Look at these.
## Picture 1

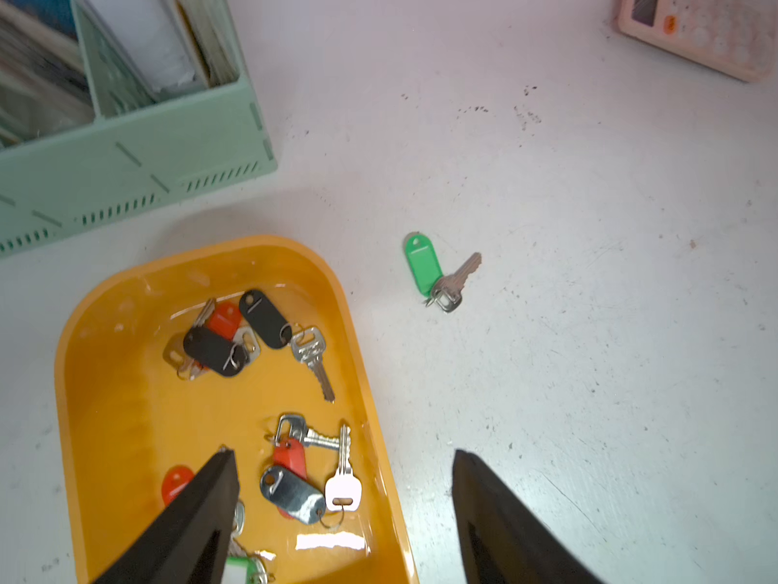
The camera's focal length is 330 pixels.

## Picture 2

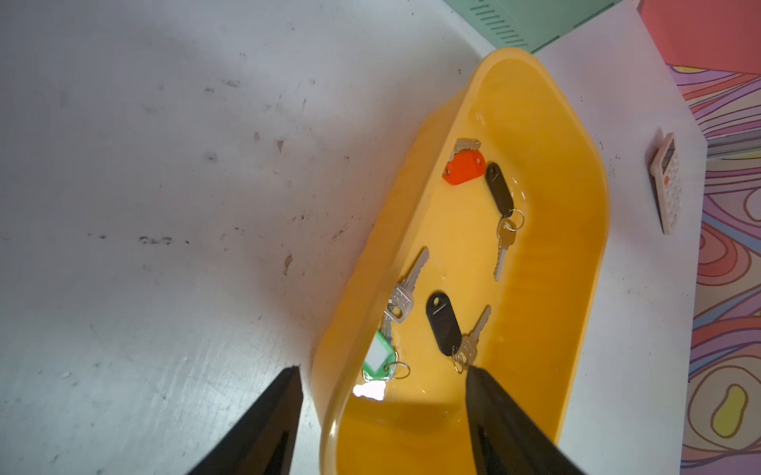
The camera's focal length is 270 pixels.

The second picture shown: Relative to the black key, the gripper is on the left.
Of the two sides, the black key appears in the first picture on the left.
